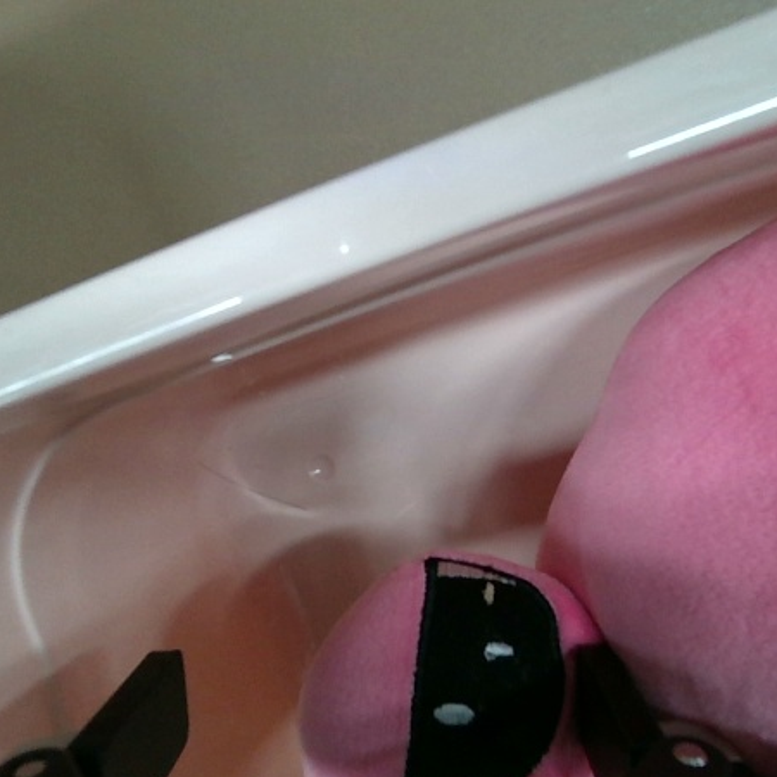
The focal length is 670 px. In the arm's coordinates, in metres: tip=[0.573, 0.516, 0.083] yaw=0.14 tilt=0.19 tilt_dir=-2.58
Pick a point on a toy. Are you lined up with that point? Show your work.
Toy: at (764, 517)
Where the gripper would land: (384, 660)
Offset right in the picture ~ 0.076 m
Offset up in the picture ~ 0.049 m
Picture right, in the arm's axes = (cos(yaw), sin(yaw)) = (cos(0.14), sin(0.14)) = (0.990, 0.140)
Picture up, in the arm's axes = (-sin(yaw), cos(yaw)) = (-0.140, 0.990)
Move = offset right * picture right + offset up * picture up = 0.076 * (0.990, 0.140) + 0.049 * (-0.140, 0.990) = (0.068, 0.059) m
New position = tip + move = (0.573, 0.516) + (0.068, 0.059) = (0.641, 0.575) m
Length of the move = sqrt(0.068**2 + 0.059**2) = 0.090 m
Lined up (within 0.02 m)? 0.090 >= 0.02, so no
